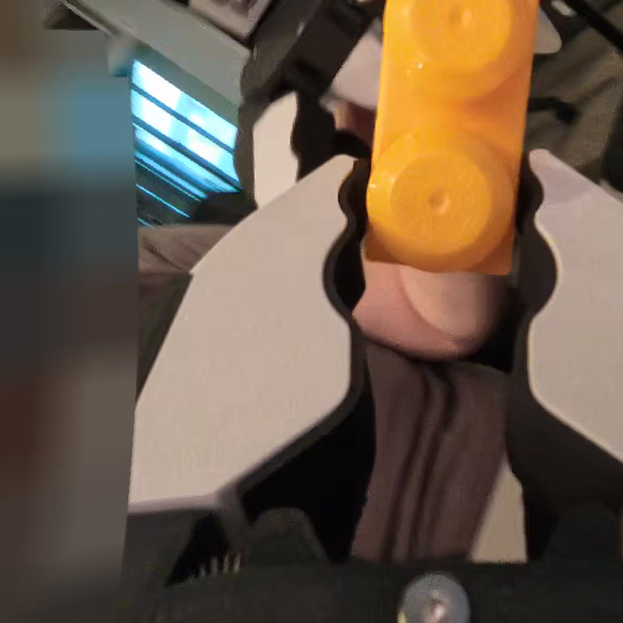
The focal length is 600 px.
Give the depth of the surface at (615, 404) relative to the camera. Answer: The depth is 2.7 inches.
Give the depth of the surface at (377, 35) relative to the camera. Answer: The depth is 8.3 inches.
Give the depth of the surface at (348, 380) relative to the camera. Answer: The depth is 3.1 inches.
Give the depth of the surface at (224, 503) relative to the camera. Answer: The depth is 2.8 inches.
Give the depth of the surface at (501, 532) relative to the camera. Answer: The depth is 13.0 inches.
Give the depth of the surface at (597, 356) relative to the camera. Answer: The depth is 3.0 inches.
